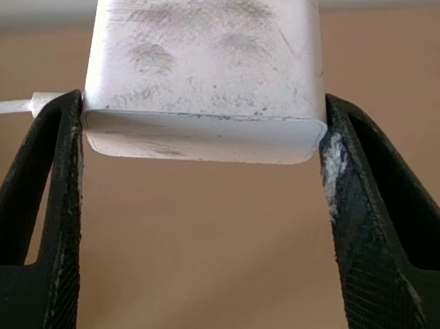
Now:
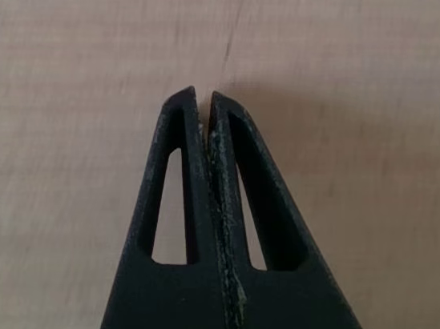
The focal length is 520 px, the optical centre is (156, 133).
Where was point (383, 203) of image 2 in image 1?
out of view
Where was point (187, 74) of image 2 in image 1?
out of view
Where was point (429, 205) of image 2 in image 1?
out of view
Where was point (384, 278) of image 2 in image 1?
out of view
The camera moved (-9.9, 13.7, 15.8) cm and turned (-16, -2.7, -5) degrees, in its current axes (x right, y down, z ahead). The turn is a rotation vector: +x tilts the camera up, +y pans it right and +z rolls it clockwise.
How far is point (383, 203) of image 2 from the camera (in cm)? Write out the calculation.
In image 1: out of view, so can't triangulate
Depth by eye ≈ 14.9 cm
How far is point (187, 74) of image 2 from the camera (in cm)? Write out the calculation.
In image 1: out of view, so can't triangulate
Depth by eye ≈ 15.2 cm
